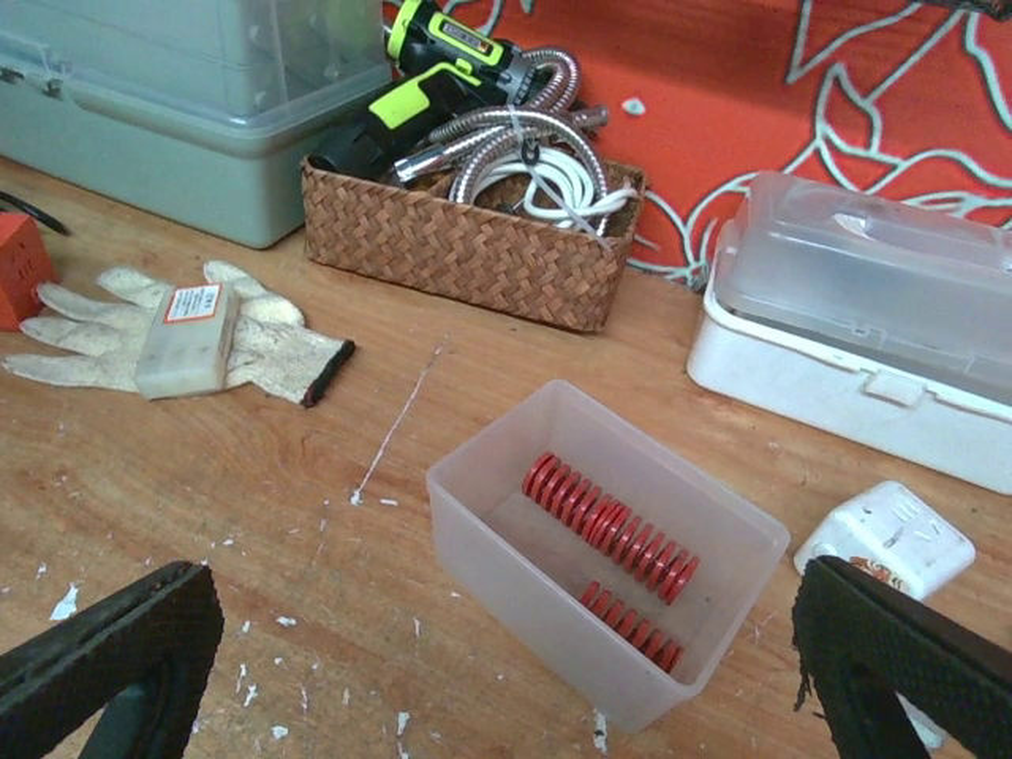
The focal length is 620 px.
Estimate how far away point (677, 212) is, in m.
0.60
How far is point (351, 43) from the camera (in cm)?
51.2
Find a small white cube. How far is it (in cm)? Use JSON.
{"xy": [883, 530], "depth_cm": 31.8}
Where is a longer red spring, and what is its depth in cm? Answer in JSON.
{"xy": [603, 521], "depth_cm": 33.0}
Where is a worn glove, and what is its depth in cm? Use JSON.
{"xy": [282, 356], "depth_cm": 41.9}
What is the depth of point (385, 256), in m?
0.49
